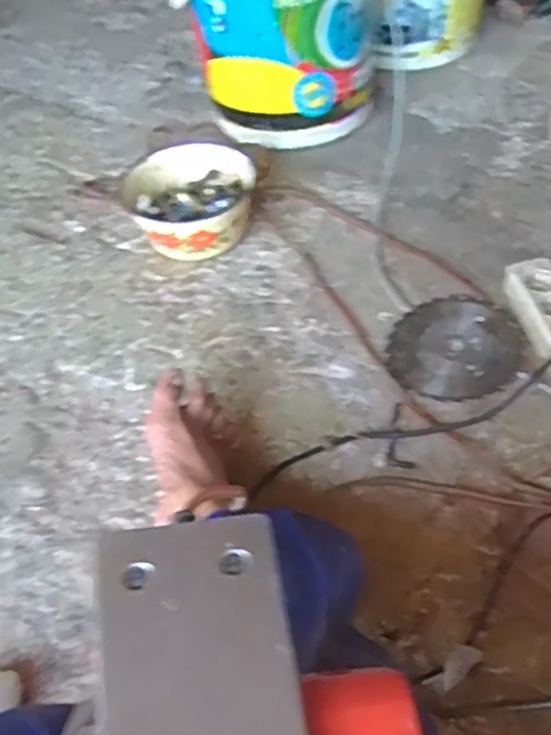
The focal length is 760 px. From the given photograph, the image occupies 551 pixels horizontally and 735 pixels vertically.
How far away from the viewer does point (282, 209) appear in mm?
1158

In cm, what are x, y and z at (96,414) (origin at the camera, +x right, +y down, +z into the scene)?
(-21.7, 5.9, 94.2)

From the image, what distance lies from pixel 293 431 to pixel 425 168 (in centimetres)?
52.5

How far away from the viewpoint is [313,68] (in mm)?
1172

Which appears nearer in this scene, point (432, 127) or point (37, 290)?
point (37, 290)

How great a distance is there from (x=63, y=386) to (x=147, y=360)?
111 mm

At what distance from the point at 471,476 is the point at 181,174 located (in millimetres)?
635

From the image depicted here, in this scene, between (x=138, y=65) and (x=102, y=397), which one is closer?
(x=102, y=397)

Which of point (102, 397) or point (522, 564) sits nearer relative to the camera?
point (522, 564)

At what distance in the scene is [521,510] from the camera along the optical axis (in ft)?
2.512

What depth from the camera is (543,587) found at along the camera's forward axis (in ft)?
2.312

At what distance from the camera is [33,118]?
1403mm

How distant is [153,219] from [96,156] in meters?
0.308

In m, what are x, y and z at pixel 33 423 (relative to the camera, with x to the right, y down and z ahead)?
(-0.289, 0.070, 0.934)

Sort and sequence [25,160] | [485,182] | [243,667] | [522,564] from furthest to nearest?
[25,160] → [485,182] → [522,564] → [243,667]

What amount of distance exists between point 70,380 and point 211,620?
28.68 inches

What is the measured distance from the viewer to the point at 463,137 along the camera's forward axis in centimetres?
124.4

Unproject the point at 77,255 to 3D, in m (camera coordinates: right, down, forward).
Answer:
(-0.279, -0.156, 1.126)

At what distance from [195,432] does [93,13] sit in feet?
4.114

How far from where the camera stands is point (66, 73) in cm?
151.8

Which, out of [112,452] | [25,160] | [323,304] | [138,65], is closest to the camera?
[112,452]

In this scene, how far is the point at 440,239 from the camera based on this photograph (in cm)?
106.1

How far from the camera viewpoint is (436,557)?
0.737 meters
